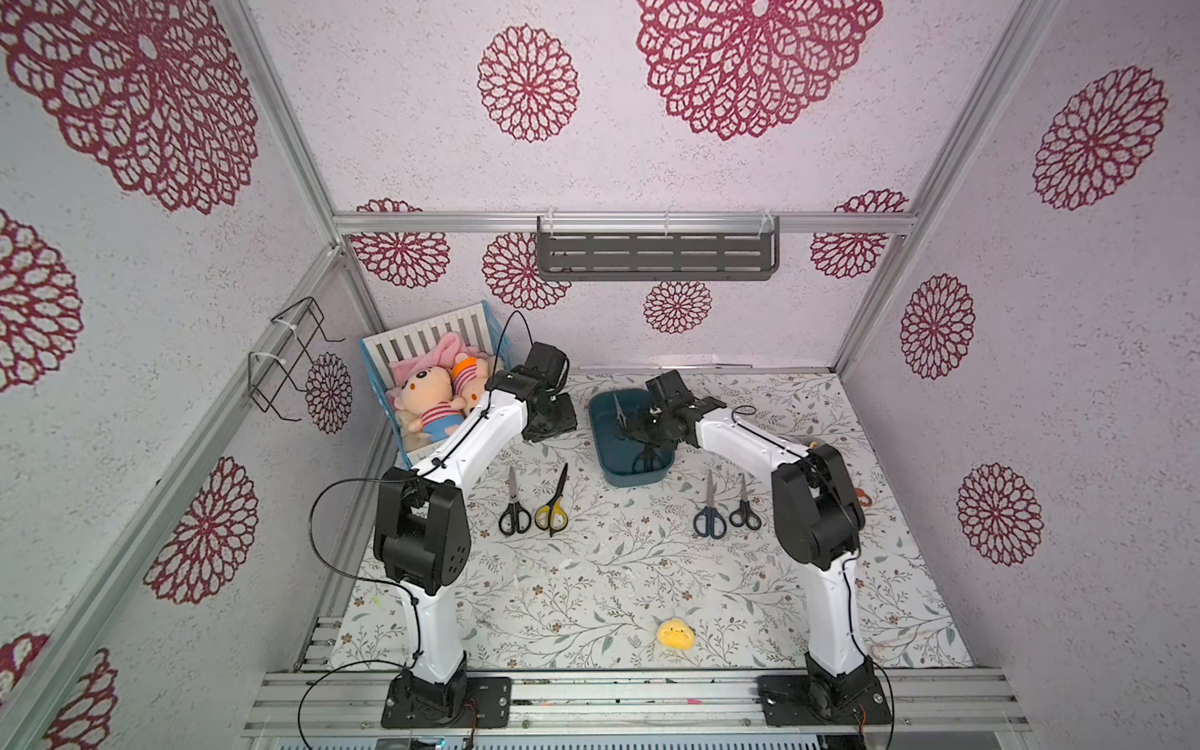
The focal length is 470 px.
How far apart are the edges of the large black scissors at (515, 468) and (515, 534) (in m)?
0.15
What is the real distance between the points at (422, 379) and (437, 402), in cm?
6.0
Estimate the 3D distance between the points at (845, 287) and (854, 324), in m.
0.10
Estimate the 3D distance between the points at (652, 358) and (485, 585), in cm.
72.4
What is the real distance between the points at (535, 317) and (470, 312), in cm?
16.0
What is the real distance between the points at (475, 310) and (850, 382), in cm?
99.9
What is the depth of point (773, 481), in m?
0.57
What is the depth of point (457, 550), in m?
0.53
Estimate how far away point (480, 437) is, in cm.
57.8
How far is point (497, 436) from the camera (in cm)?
60.4
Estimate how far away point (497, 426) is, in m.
0.60
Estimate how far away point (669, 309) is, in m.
1.17
